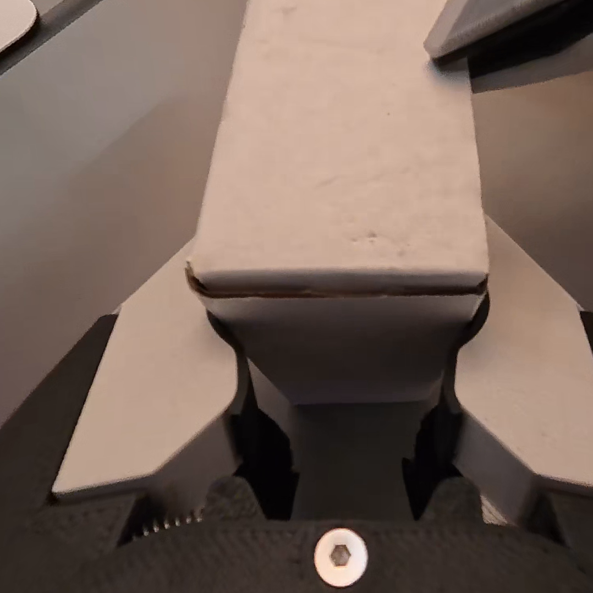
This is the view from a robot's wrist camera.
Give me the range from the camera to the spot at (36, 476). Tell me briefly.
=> About 71 millimetres from the camera.
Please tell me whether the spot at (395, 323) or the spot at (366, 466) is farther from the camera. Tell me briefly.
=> It would be the spot at (366, 466).
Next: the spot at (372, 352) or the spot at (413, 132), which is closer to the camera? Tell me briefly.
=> The spot at (413, 132), I think.
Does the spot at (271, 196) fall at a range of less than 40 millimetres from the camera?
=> no
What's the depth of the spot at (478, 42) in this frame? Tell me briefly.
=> The depth is 75 millimetres.
